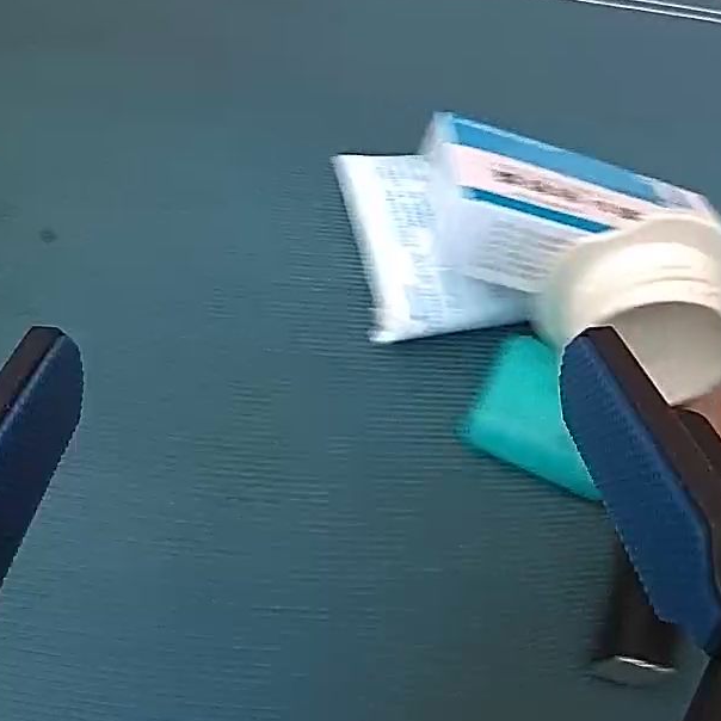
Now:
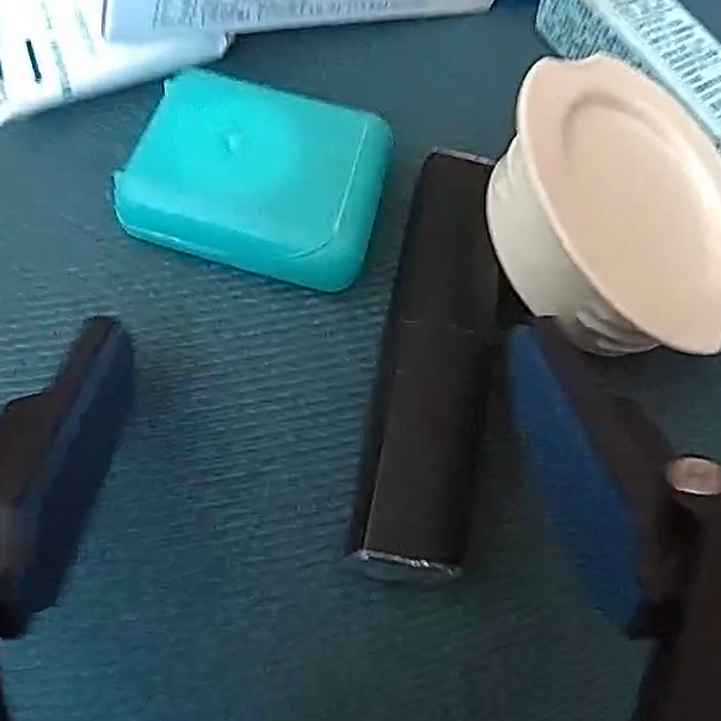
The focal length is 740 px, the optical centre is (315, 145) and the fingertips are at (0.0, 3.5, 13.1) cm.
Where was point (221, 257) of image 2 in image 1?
[531, 469]
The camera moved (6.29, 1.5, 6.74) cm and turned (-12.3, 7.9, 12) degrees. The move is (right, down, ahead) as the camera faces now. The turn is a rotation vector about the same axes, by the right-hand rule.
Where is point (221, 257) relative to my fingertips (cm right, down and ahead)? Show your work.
Same point in image 1: (531, 469)
Lens distortion: too large to triangulate
Estimated depth ≈ 13.5 cm
Right of the camera = (x - centre x) · depth / focal length = (221 - 315) · 13.5 / 740 = -1.7 cm
Down from the camera = (y - centre y) · depth / focal length = (257 - 145) · 13.5 / 740 = 2.0 cm
From the fingertips = (right, down, depth) - fingertips = (-1.7, 2.0, 13.5) - (0.0, 3.5, 13.1) = (-1.7, -1.5, 0.4) cm
Would the fingertips close on that exact spot? maybe
